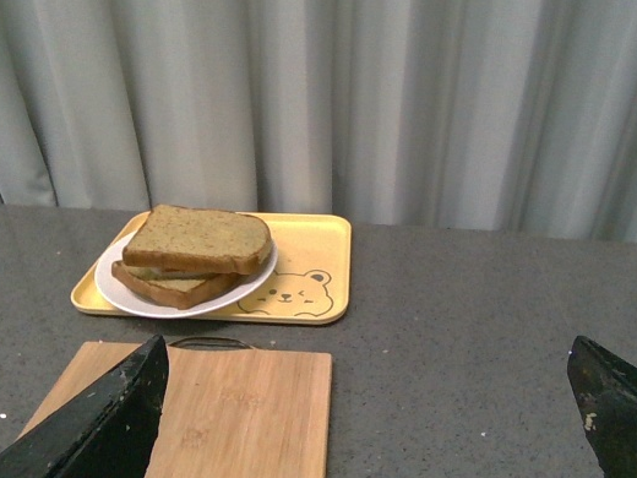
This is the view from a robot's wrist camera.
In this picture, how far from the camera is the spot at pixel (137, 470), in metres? 0.086 metres.
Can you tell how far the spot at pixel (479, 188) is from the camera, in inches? 27.0 inches.
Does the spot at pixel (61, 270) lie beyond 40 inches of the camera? No.
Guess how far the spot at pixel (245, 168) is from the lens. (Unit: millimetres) 698 millimetres.
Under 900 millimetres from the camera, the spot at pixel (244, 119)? Yes.
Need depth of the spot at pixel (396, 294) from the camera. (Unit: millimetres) 567 millimetres.
